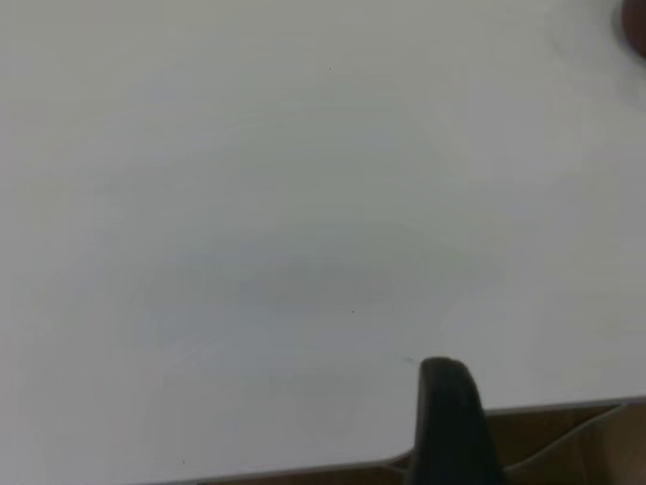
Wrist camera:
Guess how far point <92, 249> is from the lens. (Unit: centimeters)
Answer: 51.0
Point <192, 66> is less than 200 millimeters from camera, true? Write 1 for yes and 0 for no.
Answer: 0
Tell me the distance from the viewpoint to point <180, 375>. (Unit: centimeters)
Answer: 47.3
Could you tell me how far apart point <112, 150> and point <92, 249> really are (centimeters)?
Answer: 8.0
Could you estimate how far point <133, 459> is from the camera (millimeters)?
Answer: 452
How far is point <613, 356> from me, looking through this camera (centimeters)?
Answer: 47.4
